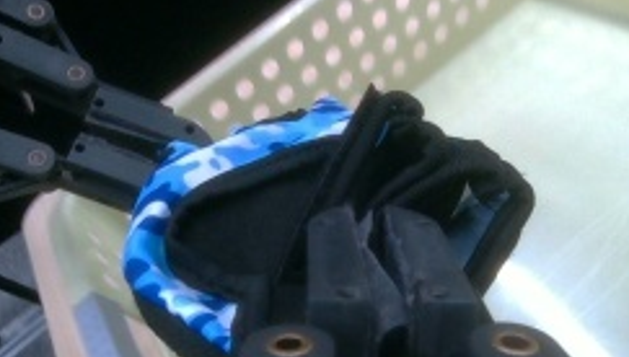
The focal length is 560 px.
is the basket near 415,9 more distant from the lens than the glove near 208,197 Yes
